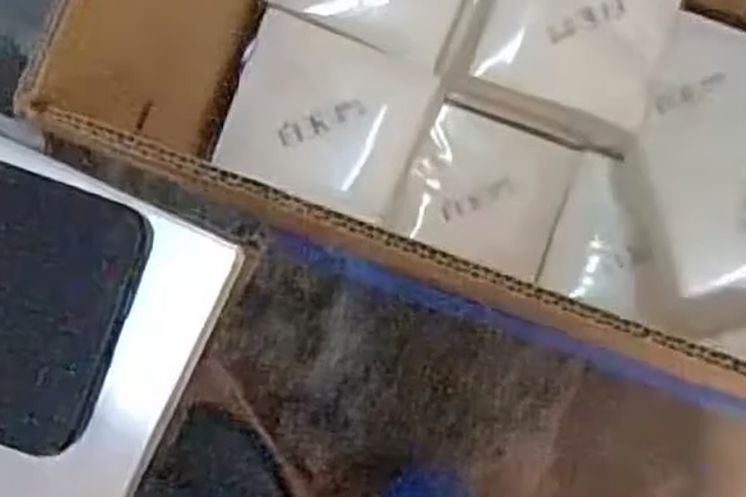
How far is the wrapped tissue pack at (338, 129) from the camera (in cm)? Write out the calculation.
Endpoints: (236, 82), (411, 155)
Physical span ~ 11.8 cm
Apparent span = sqrt((411 - 236)**2 + (155 - 82)**2) = 190 px
Focal length ~ 940 px
Depth = focal length * physical span / apparent span = 940 * 11.8 / 190 = 58.4 cm
